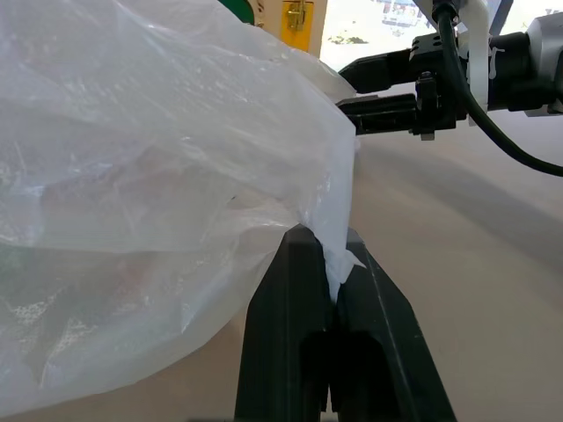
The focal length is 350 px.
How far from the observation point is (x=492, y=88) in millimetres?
214

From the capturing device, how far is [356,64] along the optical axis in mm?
250

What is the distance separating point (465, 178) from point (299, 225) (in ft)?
0.82

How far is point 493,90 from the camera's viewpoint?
8.44 inches

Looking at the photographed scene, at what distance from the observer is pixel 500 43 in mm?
213

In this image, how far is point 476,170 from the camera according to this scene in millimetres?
297

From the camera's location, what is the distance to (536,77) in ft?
0.68

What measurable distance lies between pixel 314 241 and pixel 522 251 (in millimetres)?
195

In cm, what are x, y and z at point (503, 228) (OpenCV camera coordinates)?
(14.7, 1.1, 22.8)

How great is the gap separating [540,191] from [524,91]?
0.10 metres

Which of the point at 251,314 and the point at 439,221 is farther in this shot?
the point at 439,221

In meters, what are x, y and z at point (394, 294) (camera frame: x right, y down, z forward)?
(0.021, 0.016, 0.066)

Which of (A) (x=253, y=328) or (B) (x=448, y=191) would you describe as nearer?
(A) (x=253, y=328)

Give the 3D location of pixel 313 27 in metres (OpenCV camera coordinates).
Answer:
(0.042, -0.239, 0.447)

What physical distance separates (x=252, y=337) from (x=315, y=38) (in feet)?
1.55

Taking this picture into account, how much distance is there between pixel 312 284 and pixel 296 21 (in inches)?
17.34

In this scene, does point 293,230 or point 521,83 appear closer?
point 293,230

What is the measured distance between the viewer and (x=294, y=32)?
434 millimetres

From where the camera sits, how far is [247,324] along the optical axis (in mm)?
63

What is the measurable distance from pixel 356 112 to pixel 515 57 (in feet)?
0.32

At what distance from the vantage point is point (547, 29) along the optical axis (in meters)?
0.20
